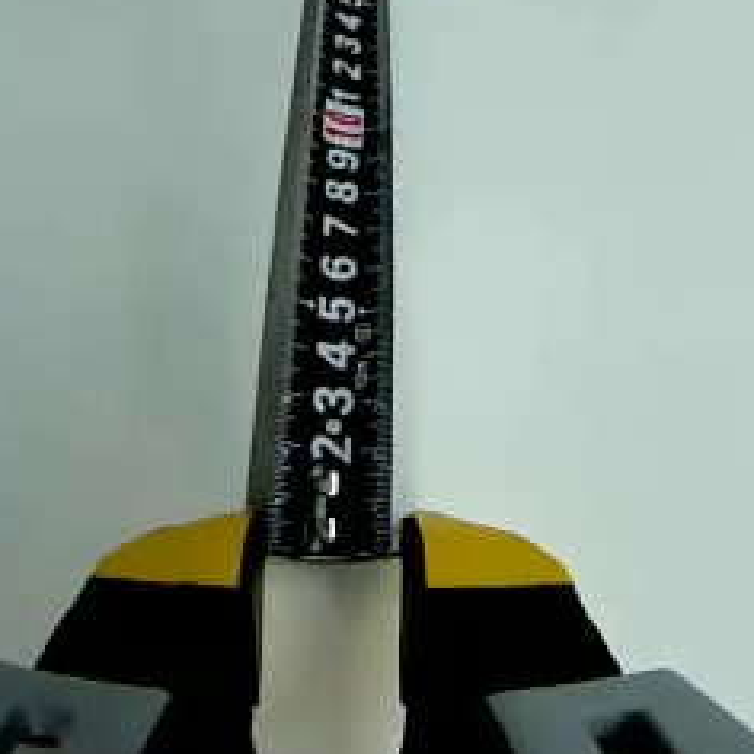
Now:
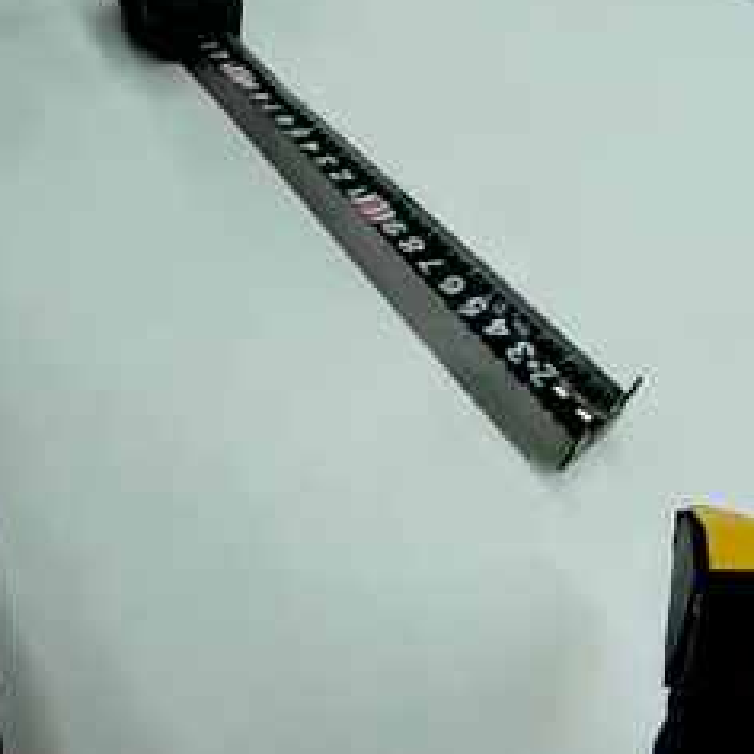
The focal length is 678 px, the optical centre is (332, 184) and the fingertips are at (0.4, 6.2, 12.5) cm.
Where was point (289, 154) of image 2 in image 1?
[319, 11]
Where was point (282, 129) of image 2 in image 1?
out of view
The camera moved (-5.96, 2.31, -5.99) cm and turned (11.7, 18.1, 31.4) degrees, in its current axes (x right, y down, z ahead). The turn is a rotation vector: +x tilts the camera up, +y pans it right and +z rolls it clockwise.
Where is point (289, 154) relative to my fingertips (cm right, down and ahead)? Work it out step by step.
Same point in image 1: (319, 11)
Lens distortion: small
Without the rotation = (319, 11) rotated by (-11.7, -18.1, -31.4) degrees = (53, 233)
Parallax in x = 53 − 289 = -236 px
Pixels from centre = 53 − 332 = -279 px
Depth = (focal length × move right − pixels from centre × move ahead) ÷ parallax = (678 × (-5.96) − (-279) × (-5.99)) ÷ (-236) = (-4040.88 − 1671.21) ÷ (-236) = -5712.09 ÷ (-236) = 24.2 cm
Right of the camera = (x − centre x) × depth ÷ focal length = (289 − 332) × 24.2 ÷ 678 = -1.5 cm
Down from the camera = (y − centre y) × depth ÷ focal length = (154 − 184) × 24.2 ÷ 678 = -1.1 cm
From the fingertips = (right, down, depth) − fingertips = (-1.5, -1.1, 24.2) − (0.4, 6.2, 12.5) = (-1.9, -7.3, 11.7) cm
Between the fingers? no
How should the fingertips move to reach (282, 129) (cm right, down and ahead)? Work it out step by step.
Same point in image 1: out of view, so can't triangulate
Depth ≈ 25.1 cm
Right of the camera = (x − centre x) × depth ÷ focal length = (282 − 332) × 25.1 ÷ 678 = -1.9 cm
Down from the camera = (y − centre y) × depth ÷ focal length = (129 − 184) × 25.1 ÷ 678 = -2.0 cm
From the fingertips = (right, down, depth) − fingertips = (-1.9, -2.0, 25.1) − (0.4, 6.2, 12.5) = (-2.3, -8.2, 12.6) cm
Between the fingers? no
